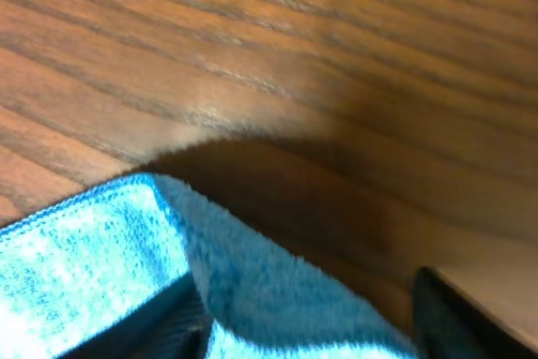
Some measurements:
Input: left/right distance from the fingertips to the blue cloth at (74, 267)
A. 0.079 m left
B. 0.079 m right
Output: A. 0.079 m left
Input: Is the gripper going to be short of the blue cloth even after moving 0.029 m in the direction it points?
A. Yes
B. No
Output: B. No
